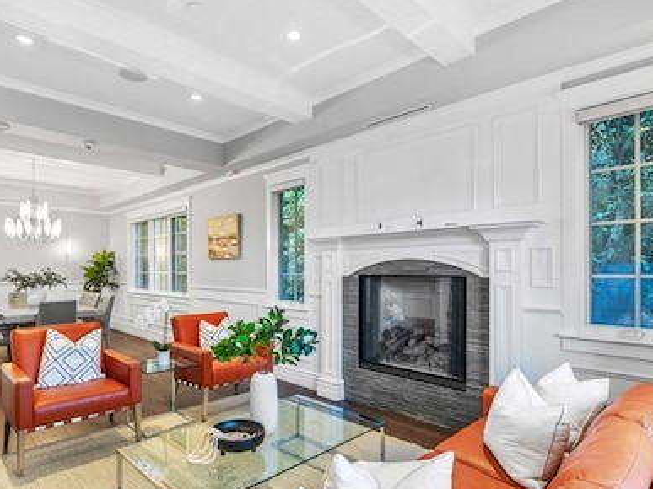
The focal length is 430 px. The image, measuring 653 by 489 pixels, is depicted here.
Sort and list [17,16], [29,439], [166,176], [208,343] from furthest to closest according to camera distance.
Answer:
[166,176] > [208,343] > [29,439] > [17,16]

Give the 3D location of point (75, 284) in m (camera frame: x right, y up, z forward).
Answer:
(-4.97, -0.79, 8.02)

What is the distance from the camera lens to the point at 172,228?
6991 mm

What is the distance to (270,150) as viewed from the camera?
4505 mm

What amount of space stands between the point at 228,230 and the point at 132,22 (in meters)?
3.05

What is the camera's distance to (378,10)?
7.96 feet

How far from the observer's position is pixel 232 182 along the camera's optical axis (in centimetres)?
552

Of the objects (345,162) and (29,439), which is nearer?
(29,439)

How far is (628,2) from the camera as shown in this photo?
249 cm

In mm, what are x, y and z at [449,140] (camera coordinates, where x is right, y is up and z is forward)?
(933, 789, 3499)

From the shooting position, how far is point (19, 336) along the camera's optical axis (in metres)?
2.77

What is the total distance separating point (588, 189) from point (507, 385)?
5.08 ft

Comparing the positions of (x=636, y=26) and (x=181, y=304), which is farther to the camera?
(x=181, y=304)

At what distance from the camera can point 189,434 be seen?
227 cm

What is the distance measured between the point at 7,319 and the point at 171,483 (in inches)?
168

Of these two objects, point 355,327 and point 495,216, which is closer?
point 495,216

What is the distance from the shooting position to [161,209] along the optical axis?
7.04m

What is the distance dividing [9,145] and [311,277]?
3.66m

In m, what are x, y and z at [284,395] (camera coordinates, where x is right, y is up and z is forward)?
(-0.43, -1.52, 4.18)

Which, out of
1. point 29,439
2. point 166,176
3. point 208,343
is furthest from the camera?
point 166,176

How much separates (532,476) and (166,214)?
6.45 m

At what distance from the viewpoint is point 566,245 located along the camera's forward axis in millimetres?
2940

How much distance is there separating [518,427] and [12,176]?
320 inches
